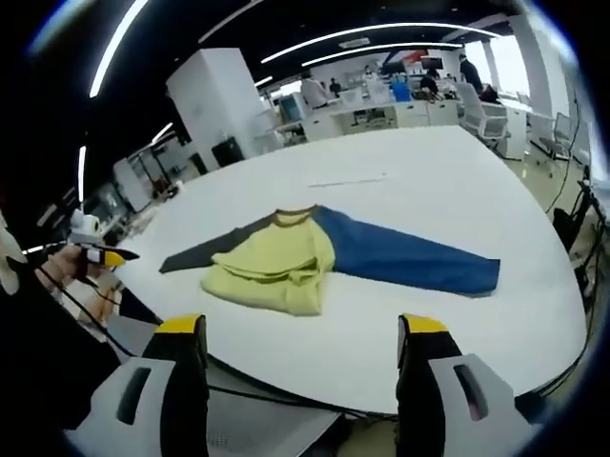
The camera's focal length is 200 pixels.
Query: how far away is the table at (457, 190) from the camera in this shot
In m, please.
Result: 0.40 m
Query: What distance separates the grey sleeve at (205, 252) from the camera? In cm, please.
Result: 57 cm
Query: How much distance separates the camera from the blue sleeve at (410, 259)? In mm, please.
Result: 313 mm
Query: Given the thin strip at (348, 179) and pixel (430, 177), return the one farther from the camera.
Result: the thin strip at (348, 179)
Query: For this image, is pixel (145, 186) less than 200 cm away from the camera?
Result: nope
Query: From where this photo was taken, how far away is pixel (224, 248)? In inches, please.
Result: 22 in
